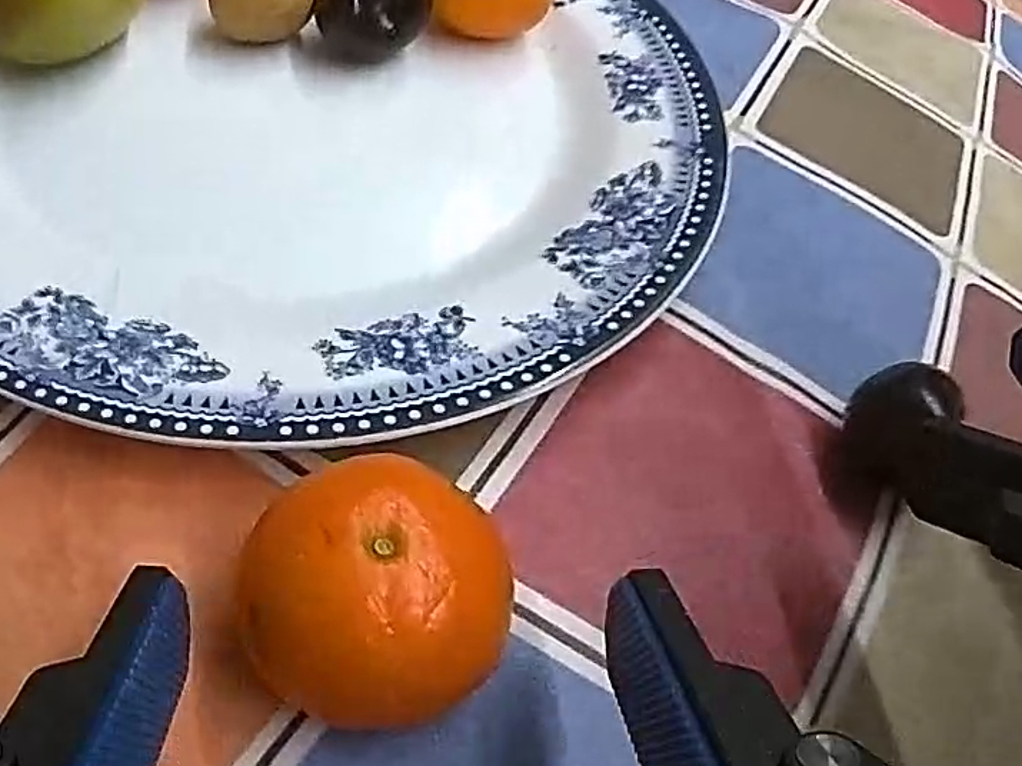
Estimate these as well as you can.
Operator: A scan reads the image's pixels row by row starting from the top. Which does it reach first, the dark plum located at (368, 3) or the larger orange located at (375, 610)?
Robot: the dark plum
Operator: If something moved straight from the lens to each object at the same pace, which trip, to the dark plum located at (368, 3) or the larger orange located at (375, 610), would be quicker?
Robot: the larger orange
